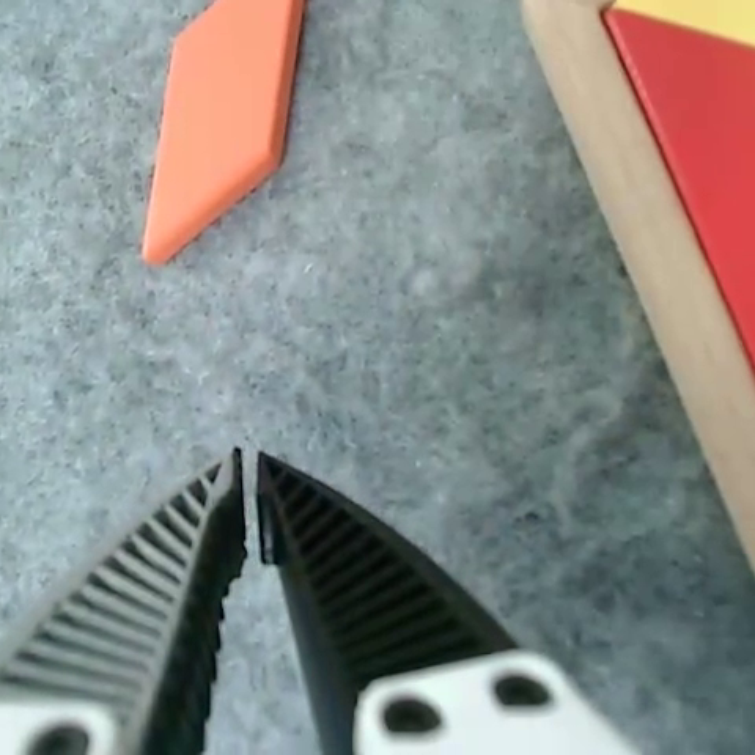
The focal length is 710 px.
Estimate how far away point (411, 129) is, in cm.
14.0
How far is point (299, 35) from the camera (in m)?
0.146
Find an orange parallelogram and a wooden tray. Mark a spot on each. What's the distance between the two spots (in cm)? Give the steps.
Orange parallelogram: pixel (224, 118), depth ≈ 14.3 cm
Wooden tray: pixel (637, 254), depth ≈ 12.1 cm
Offset in the image plane ≈ 8.0 cm
Depth offset = 14.3 - 12.1 = 2.2 cm
Straight-line distance = √(offset in the image plane² + depth offset²) = √(8.0² + 2.2²) = 8.3 cm
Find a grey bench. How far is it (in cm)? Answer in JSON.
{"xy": [441, 313], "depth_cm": 13.7}
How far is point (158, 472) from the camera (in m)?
0.153
